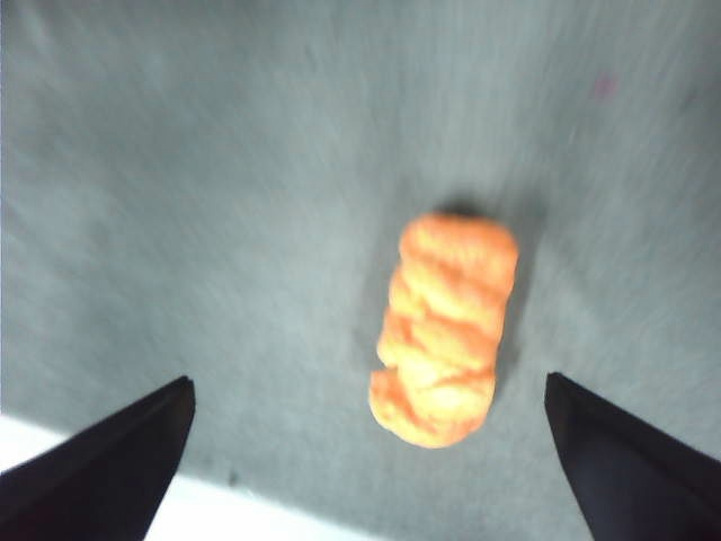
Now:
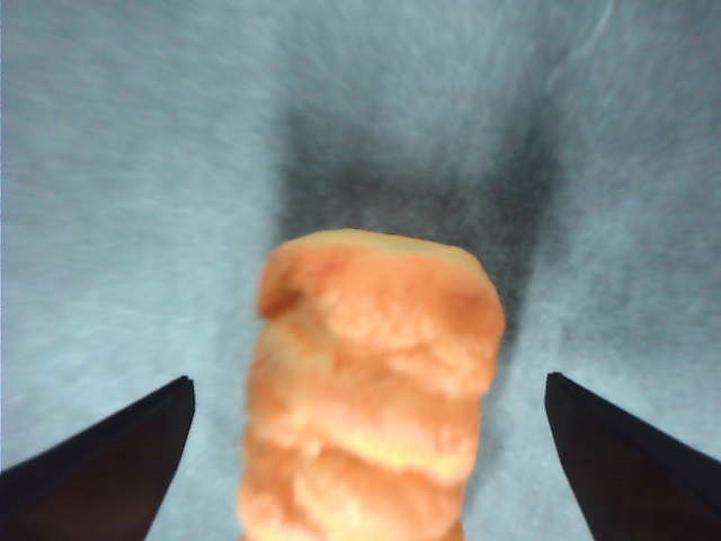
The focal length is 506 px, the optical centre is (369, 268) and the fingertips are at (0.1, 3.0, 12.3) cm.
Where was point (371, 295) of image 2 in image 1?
[456, 240]
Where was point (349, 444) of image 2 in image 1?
[441, 308]
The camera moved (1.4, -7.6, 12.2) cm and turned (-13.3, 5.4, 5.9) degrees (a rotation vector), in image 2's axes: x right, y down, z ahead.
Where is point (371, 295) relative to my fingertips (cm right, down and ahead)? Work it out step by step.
Match in image 1: (456, 240)
Lens distortion: small
Without the rotation = (456, 240) rotated by (13.3, -5.4, -5.9) degrees = (400, 113)
Parallax in y = 113 − 295 = -182 px
Pixels from centre = 113 − 268 = -155 px
Depth = (focal length × move down − pixels from centre × move ahead) / parallax = (506 × (-7.6) − (-155) × 12.2) / (-182) = (-3845.6 − (-1891)) / (-182) = -1954.6 / (-182) = 10.7 cm
Right of the camera = (x − centre x) × depth / focal length = (371 − 369) × 10.7 / 506 = 0.0 cm
Down from the camera = (y − centre y) × depth / focal length = (295 − 268) × 10.7 / 506 = 0.6 cm
Offset = (right, down, depth) − fingertips = (0.0, 0.6, 10.7) − (0.1, 3.0, 12.3) = (-0.1, -2.4, -1.6) cm
If I closed now, would that point be between the fingertips? no
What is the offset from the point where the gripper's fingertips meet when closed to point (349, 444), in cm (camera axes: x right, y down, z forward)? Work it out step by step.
Match in image 1: (441, 308)
Lens distortion: small
Without the rotation = (441, 308) rotated by (13.3, -5.4, -5.9) degrees = (391, 185)
Parallax in y = 185 − 444 = -259 px
Pixels from centre = 185 − 268 = -83 px
Depth = (focal length × move down − pixels from centre × move ahead) / parallax = (506 × (-7.6) − (-83) × 12.2) / (-259) = (-3845.6 − (-1012.6)) / (-259) = -2833 / (-259) = 10.9 cm
Right of the camera = (x − centre x) × depth / focal length = (349 − 369) × 10.9 / 506 = -0.4 cm
Down from the camera = (y − centre y) × depth / focal length = (444 − 268) × 10.9 / 506 = 3.8 cm
Offset = (right, down, depth) − fingertips = (-0.4, 3.8, 10.9) − (0.1, 3.0, 12.3) = (-0.5, 0.8, -1.4) cm
If I closed now, would that point be between the fingertips? yes
